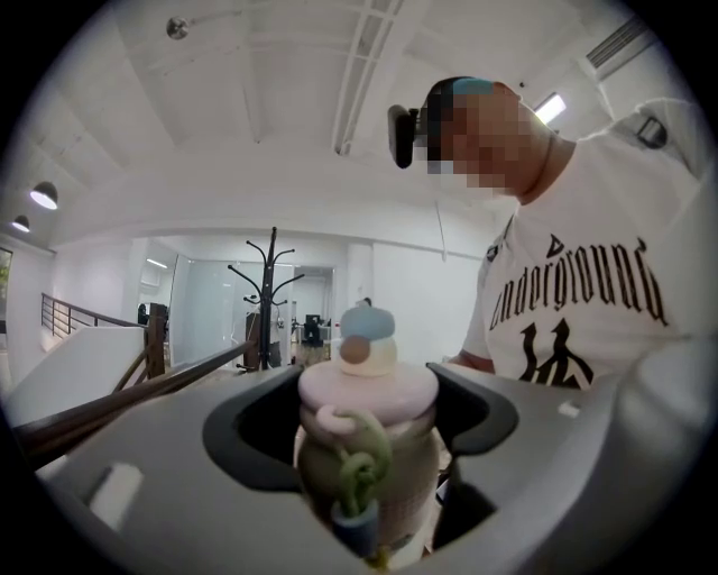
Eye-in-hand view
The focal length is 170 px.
Query: What depth does the camera see the spot at pixel (389, 276) at?
A) 3.06 metres
B) 1.98 metres
Result: B)
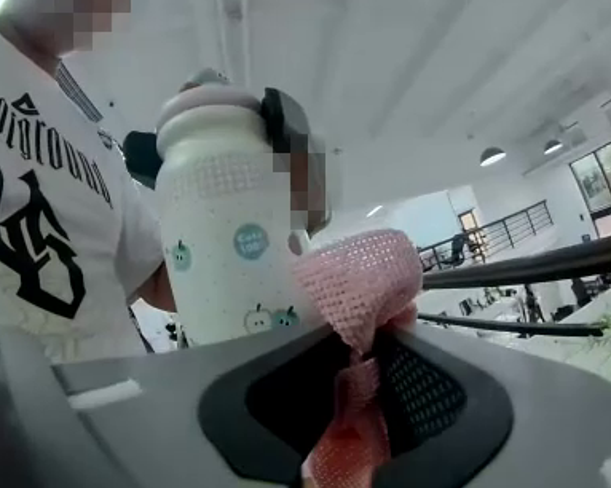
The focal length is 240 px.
Query: What depth does the camera see the cloth at (356, 279) at?
A) 0.10 metres
B) 0.16 metres
Result: A)
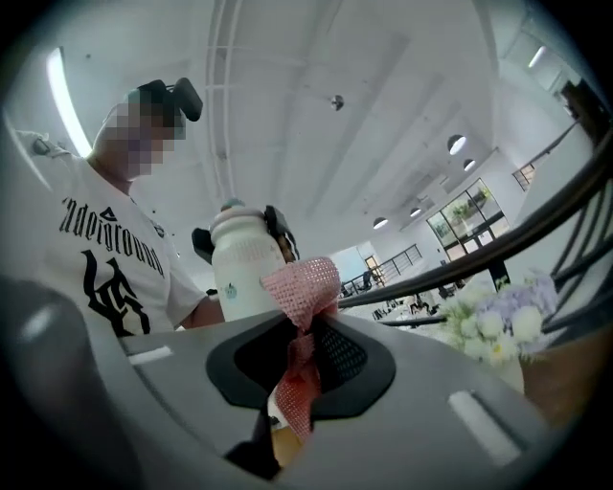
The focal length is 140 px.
Query: What depth does the camera see the bottle at (244, 269) at?
A) 0.07 metres
B) 0.12 metres
Result: B)
